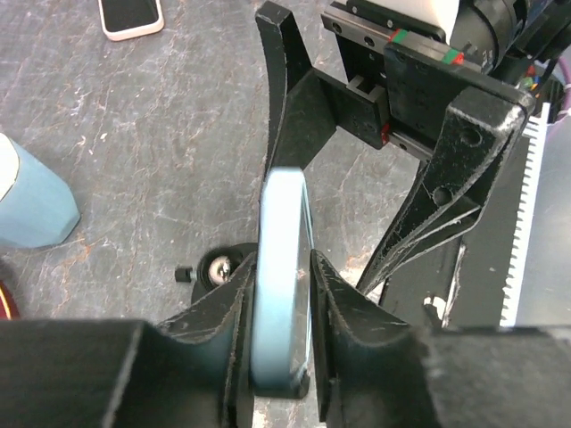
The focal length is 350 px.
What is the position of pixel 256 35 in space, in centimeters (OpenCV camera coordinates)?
(-4.5, -23.5, 45.4)

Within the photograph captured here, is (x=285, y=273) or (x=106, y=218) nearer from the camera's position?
(x=285, y=273)

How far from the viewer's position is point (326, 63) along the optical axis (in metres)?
0.440

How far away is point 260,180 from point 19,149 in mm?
215

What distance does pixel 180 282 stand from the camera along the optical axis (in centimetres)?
34.9

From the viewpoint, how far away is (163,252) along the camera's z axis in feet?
1.175

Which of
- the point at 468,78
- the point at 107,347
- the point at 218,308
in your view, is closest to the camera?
the point at 107,347

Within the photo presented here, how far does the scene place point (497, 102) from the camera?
116mm

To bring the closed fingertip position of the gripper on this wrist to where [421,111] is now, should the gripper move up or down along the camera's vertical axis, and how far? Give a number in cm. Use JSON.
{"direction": "up", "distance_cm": 6.6}

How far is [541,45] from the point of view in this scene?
323 mm

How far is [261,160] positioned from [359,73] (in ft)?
0.708

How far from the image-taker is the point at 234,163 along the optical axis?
0.392 m

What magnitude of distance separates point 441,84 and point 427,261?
256mm

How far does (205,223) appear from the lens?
0.369 metres

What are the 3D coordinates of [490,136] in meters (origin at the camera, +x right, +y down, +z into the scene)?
(0.067, -0.026, 0.116)

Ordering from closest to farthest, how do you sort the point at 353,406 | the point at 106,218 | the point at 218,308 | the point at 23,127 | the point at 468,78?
the point at 353,406 → the point at 218,308 → the point at 468,78 → the point at 106,218 → the point at 23,127

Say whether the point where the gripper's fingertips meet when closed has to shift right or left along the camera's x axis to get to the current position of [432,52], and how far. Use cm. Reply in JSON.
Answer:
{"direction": "right", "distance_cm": 5.6}

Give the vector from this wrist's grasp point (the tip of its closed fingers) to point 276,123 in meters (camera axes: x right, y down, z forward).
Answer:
(-0.007, -0.072, 0.056)

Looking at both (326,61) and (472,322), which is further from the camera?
(326,61)

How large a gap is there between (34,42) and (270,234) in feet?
1.698

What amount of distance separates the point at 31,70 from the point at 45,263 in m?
0.252

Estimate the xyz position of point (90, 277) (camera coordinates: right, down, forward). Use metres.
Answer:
(-0.201, 0.063, 0.349)

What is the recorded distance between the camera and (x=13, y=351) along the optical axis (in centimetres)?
3.3

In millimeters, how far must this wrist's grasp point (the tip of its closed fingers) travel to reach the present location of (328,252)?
217

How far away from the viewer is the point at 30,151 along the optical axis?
0.394 m

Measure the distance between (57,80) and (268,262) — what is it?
461 millimetres
